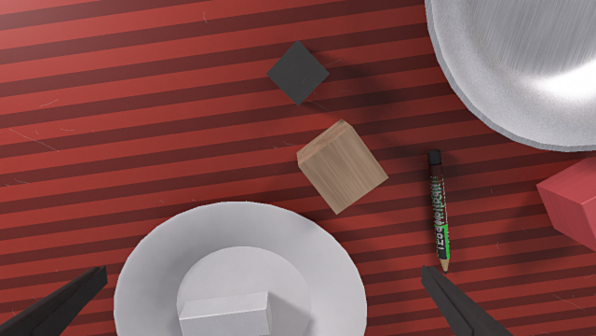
What three-part shift, in the hand's frame, reaches the cube located at column 572, row 201? A rough figure will do.
Right: 17 cm / up: 0 cm / forward: 8 cm
Would you need to slide right to line up with the plate located at column 241, row 266? Answer yes or no.
No
Which way, and how far, should the hand shift sideways to be centered on the block located at column 340, row 166? A rough figure will do.
Right: 3 cm
Is the gripper currently to the right of the pen located at column 439, row 206, so that it must move left? Answer yes or no.
No
distance from camera to the pen located at column 439, row 206? A rough figure will do.
~21 cm
Please estimate how far the block located at column 340, row 166 lies ahead of the gripper tips along its pointing axis. A rough figure will do.
~7 cm
